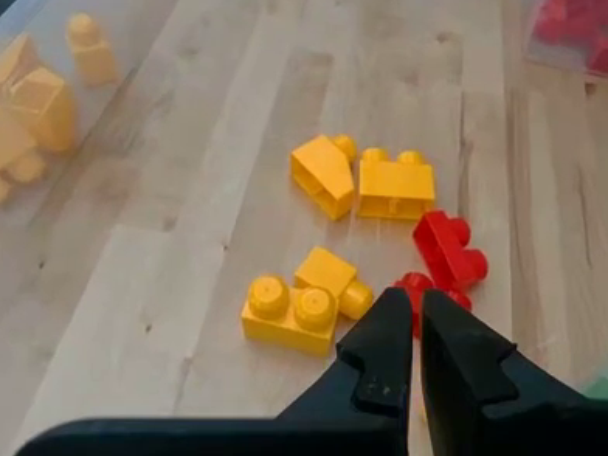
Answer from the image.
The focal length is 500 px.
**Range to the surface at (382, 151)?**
44.7 cm

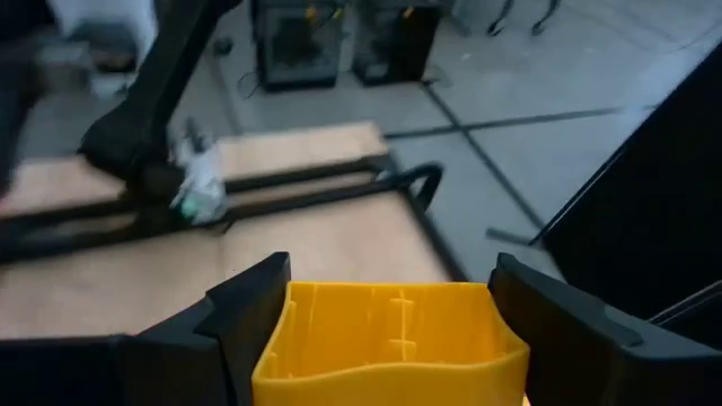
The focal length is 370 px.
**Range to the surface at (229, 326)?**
6.7 cm

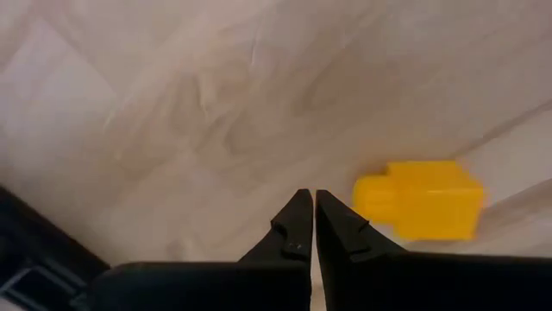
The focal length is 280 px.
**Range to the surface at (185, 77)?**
15.8 cm

